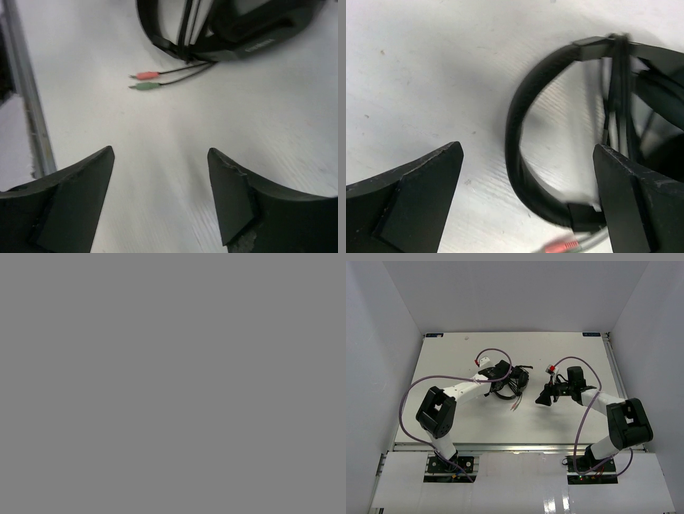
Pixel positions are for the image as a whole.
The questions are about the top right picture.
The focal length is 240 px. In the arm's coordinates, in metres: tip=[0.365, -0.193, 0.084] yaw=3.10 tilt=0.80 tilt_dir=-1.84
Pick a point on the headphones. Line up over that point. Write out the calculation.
Headphones: at (514, 131)
Where the gripper would land: (515, 134)
Gap right in the image ≈ -0.001 m
Gap up in the image ≈ 0.002 m
Image right, in the arm's axes = (cos(yaw), sin(yaw)) = (cos(3.10), sin(3.10)) = (-0.999, 0.042)
Image up, in the arm's axes = (-sin(yaw), cos(yaw)) = (-0.042, -0.999)
Move = gap right · image right + gap up · image up = -0.001 · (-0.999, 0.042) + 0.002 · (-0.042, -0.999) = (0.001, -0.002) m
New position = tip + move = (0.365, -0.193) + (0.001, -0.002) = (0.366, -0.195) m
Distance to move = √(0.001² + (-0.002)²) = 0.002 m
Lined up before the move (within 0.02 m)? 0.002 < 0.02, so yes
